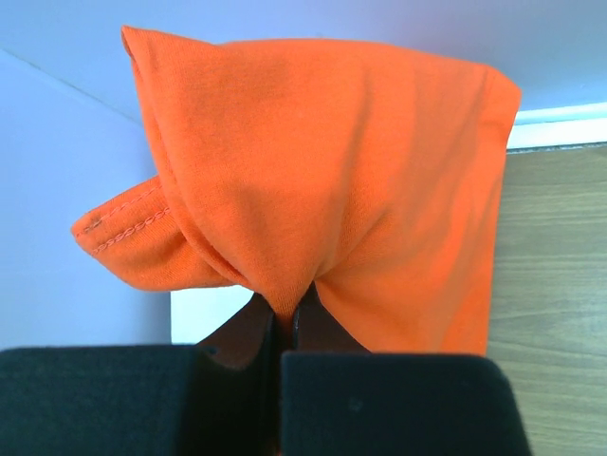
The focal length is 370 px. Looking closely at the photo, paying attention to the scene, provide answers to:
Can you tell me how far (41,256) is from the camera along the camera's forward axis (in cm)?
28.2

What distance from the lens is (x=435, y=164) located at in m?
0.178

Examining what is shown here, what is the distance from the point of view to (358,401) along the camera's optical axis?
3.0cm

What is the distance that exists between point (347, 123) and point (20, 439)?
12.8 cm

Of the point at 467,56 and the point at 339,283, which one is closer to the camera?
the point at 339,283

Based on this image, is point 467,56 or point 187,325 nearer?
point 467,56

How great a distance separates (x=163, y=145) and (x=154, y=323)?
32.6cm

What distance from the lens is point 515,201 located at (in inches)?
11.73

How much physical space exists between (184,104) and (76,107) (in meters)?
0.263

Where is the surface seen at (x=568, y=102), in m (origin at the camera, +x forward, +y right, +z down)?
(0.283, 0.203, -0.100)

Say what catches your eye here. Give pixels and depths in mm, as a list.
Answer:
- plain orange t-shirt (313, 171): 121 mm

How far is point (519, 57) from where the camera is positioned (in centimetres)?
23.3

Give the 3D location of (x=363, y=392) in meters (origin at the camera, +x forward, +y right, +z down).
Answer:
(0.030, 0.005, 0.013)

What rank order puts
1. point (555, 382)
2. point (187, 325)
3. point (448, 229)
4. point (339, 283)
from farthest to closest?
point (187, 325) > point (555, 382) > point (448, 229) > point (339, 283)

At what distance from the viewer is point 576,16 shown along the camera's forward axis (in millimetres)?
197

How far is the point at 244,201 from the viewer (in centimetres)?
10.7

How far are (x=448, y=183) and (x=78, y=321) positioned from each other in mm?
307

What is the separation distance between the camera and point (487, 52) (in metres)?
0.232
